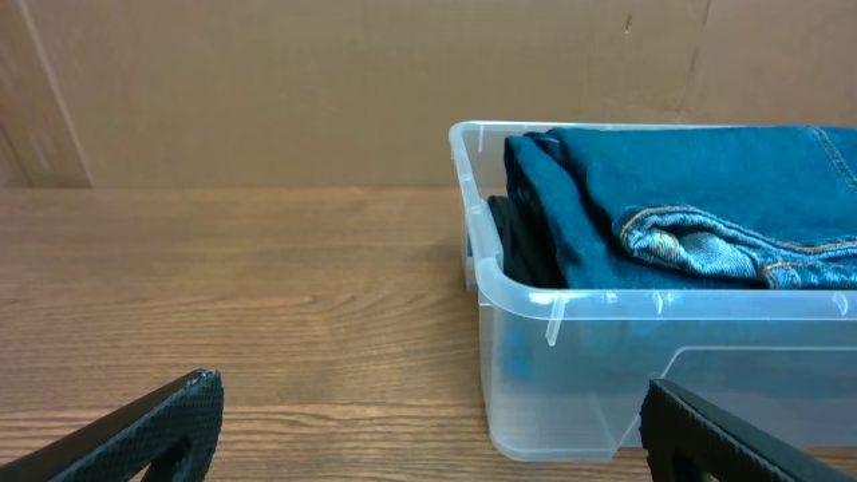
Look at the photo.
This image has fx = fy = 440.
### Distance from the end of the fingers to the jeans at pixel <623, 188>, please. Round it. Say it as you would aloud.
Twenty-three centimetres.

